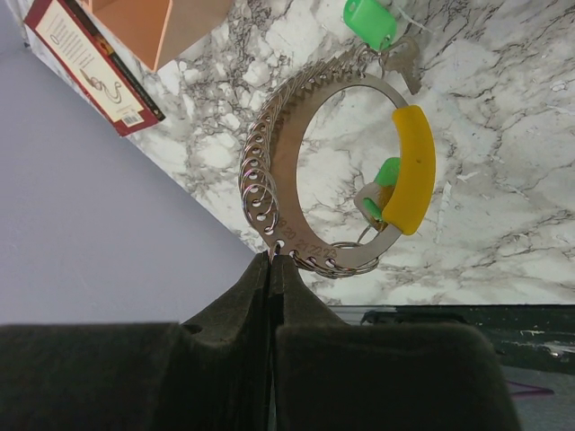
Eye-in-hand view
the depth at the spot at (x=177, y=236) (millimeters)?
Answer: It's about 699 mm away.
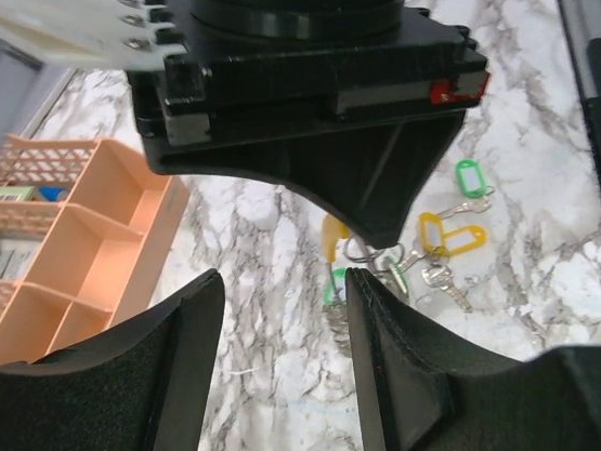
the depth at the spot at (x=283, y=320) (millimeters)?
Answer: It's about 382 mm away.
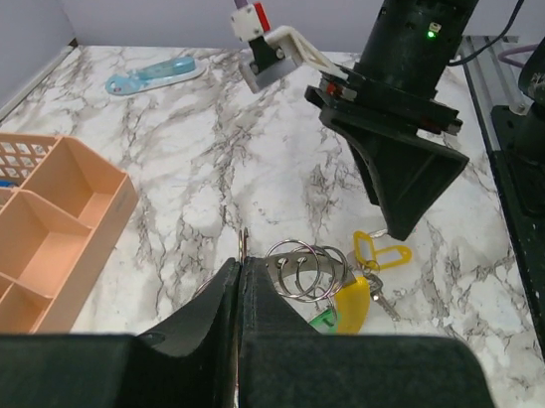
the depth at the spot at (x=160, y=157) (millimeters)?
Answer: It's about 519 mm away.
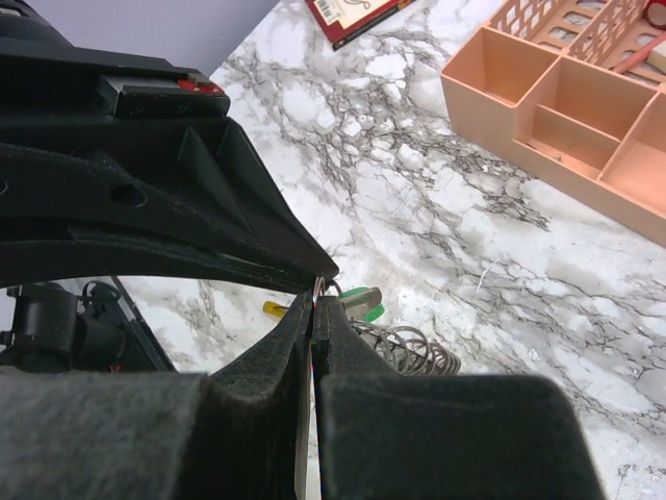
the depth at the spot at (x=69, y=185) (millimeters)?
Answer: It's about 111 mm away.
